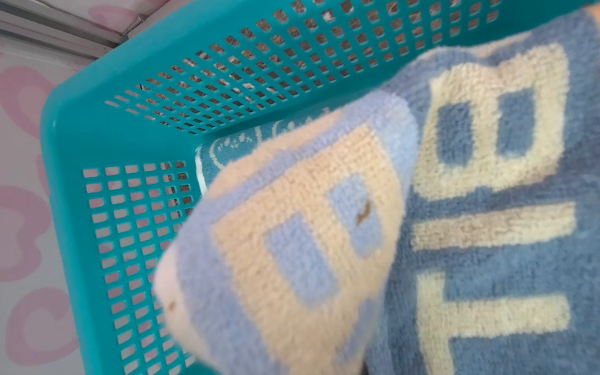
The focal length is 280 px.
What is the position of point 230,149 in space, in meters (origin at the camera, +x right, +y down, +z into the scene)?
(-0.060, -0.032, 0.258)

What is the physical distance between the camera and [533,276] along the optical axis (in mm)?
79

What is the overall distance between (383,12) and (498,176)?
0.110 metres

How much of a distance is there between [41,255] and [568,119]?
365mm

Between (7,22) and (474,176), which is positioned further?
(7,22)

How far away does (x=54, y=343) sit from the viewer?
0.266 m

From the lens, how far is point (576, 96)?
0.070 meters

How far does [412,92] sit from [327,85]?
0.473 ft

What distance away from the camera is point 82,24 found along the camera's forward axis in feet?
1.034

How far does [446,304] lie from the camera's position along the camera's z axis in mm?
87

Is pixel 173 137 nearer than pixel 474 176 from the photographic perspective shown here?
No

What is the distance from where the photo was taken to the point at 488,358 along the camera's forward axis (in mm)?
84

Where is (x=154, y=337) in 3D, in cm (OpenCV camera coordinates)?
(-11.3, 11.0, 24.1)

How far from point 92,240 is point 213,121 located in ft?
0.390

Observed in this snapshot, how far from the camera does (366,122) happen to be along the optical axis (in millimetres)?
68

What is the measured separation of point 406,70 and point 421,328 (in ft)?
0.247

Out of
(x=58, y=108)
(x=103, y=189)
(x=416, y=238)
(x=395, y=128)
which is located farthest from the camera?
(x=103, y=189)

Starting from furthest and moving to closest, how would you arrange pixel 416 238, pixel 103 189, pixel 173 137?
pixel 173 137, pixel 103 189, pixel 416 238

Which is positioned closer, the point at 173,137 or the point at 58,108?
the point at 58,108

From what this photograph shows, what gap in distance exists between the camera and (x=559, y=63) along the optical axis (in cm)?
6.9

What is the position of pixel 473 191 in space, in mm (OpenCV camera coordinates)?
(52, 1, 80)

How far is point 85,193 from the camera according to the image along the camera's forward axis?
0.222m

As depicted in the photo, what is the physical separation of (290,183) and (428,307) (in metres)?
0.063
